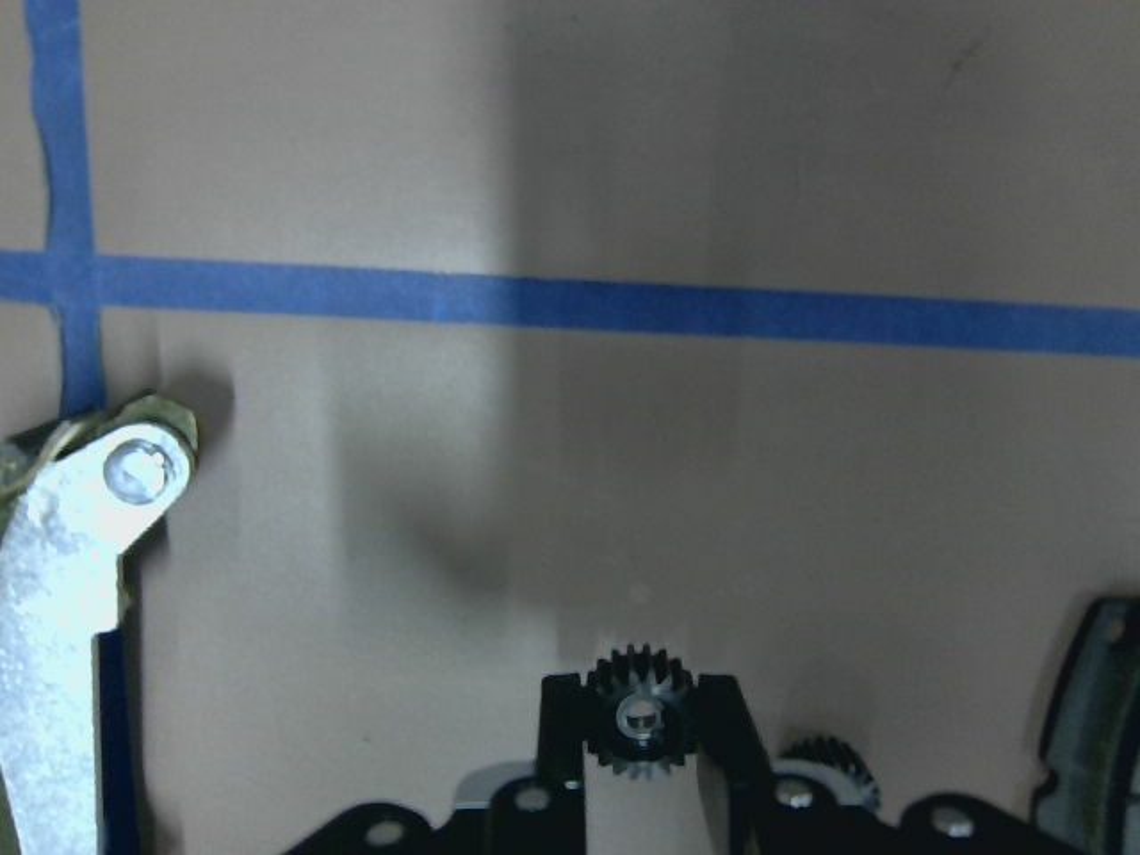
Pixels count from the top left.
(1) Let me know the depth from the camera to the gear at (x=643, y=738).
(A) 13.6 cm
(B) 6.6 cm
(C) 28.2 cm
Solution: A
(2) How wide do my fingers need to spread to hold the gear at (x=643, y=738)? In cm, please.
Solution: 1.5 cm
